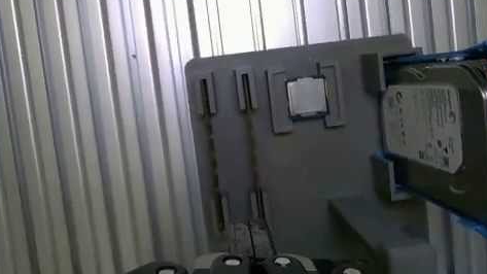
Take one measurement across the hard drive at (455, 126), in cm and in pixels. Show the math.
Physical size ≈ 10.6 cm
Opposite edges: (455, 54), (455, 212)
Size in the image = 212 - 54 = 158 px
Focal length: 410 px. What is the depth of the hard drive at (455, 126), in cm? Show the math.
Distance from the camera = focal length × physical size / size in the image = 410 × 10.6 / 158 = 27.5 cm
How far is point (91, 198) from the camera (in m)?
0.38
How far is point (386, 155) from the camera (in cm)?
36.2
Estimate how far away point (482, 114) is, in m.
0.23
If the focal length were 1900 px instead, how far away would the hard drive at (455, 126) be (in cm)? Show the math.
Distance from the camera = focal length × physical size / size in the image = 1900 × 10.6 / 158 = 127.5 cm
